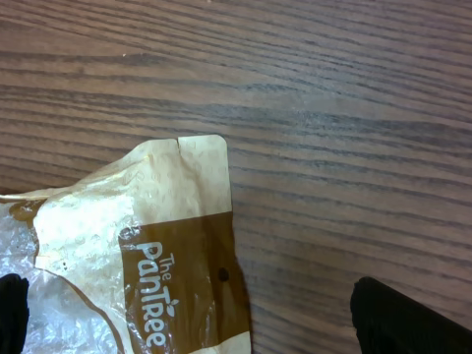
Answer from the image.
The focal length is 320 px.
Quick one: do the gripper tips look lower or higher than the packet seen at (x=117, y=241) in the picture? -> Lower.
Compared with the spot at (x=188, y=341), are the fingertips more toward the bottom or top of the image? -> Top.
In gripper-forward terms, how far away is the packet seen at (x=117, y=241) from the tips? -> 5.9 cm.
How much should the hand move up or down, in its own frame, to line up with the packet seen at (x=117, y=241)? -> 2.5 cm down.
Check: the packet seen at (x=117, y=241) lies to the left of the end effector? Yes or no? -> Yes.
